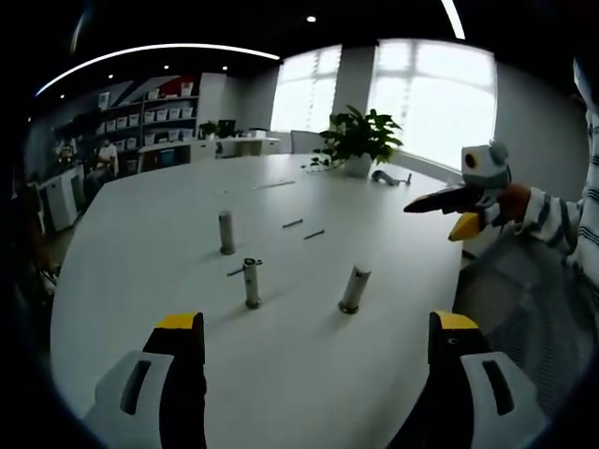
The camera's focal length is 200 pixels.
**Along the optical axis, what's the offset from the spot at (474, 180) to the spot at (381, 92), in feet? A rough figure will do. Use a full sentence.**
Taking the spot at (474, 180) as the reference, the spot at (381, 92) is farther away by 6 feet.

**How much more distant from the viewpoint is the spot at (221, 80) than the pins at (226, 233), in feet? A rough figure will do. Use a full sentence.**
The distance from the camera to the spot at (221, 80) minus the distance to the pins at (226, 233) comes out to 11 feet.

**What distance is there between the spot at (440, 140) and the pins at (226, 233), in feet? A rough figure will do. Use a full sentence.**
The direct distance between the spot at (440, 140) and the pins at (226, 233) works out to 8 feet.

